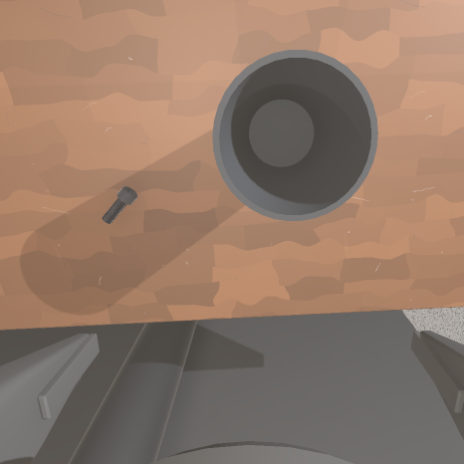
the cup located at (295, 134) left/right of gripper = Right
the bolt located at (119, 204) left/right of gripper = Left
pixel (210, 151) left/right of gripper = Left
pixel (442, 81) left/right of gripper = Right
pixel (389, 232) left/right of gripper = Right
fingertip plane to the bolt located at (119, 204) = 13.8 cm
